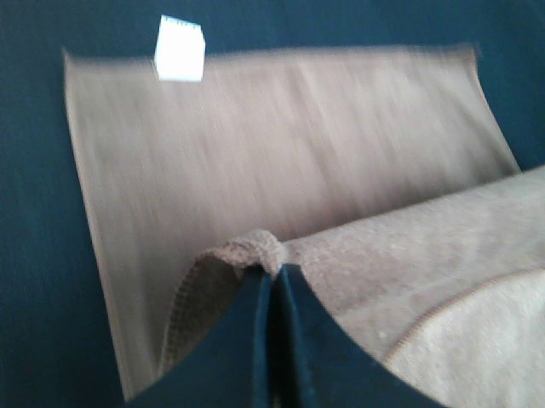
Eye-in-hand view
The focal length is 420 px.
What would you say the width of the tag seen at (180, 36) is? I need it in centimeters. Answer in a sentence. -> A grasp on the tag seen at (180, 36) requires a jaw opening of about 3.2 cm.
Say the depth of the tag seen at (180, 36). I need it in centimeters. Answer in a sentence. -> The tag seen at (180, 36) lies at roughly 28.3 cm from the camera.
